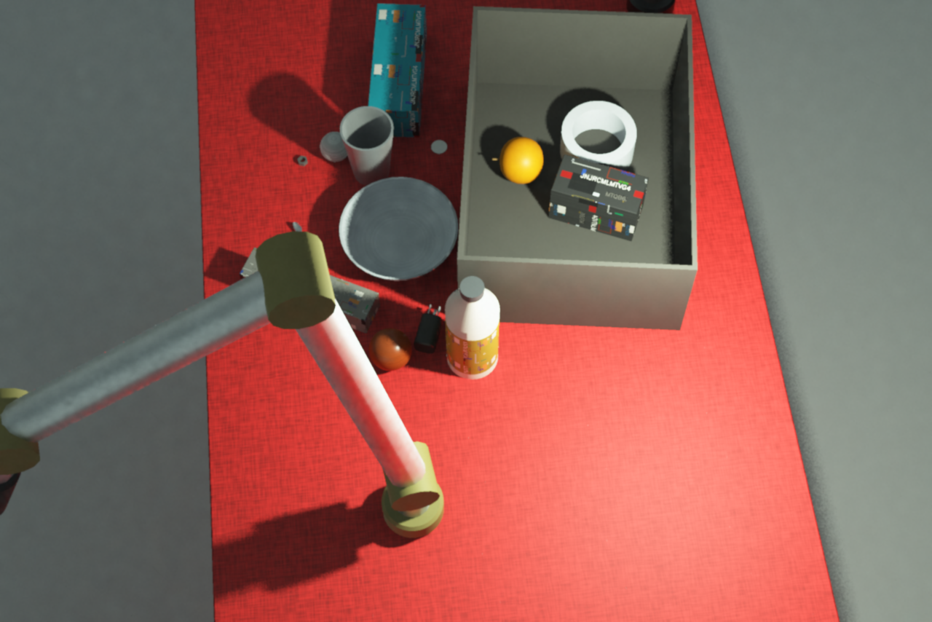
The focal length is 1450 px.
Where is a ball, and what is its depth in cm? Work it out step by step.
Pixel: (390, 349)
Edges: (375, 334), (405, 364)
Size in the image = √((405 − 375)² + (364 − 334)²) = 42 px
True size ≈ 5.5 cm
Distance from the camera = focal length × true size / size in the image = 1450 × 5.5 / 42 = 189.9 cm
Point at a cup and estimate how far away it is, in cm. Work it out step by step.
Pixel: (366, 136)
Edges: (359, 107), (383, 178)
Size in the image = √((383 − 359)² + (178 − 107)²) = 75 px
True size ≈ 10.6 cm
Distance from the camera = focal length × true size / size in the image = 1450 × 10.6 / 75 = 204.9 cm
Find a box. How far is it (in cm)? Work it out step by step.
Pixel: (598, 197)
Edges: (553, 185), (641, 209)
Size in the image = √((641 − 553)² + (209 − 185)²) = 91 px
True size ≈ 12.3 cm
Distance from the camera = focal length × true size / size in the image = 1450 × 12.3 / 91 = 196.0 cm
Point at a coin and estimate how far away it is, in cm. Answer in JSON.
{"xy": [439, 147], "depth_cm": 209.5}
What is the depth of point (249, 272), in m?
1.961
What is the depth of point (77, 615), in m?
2.646
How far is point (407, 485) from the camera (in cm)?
170.2
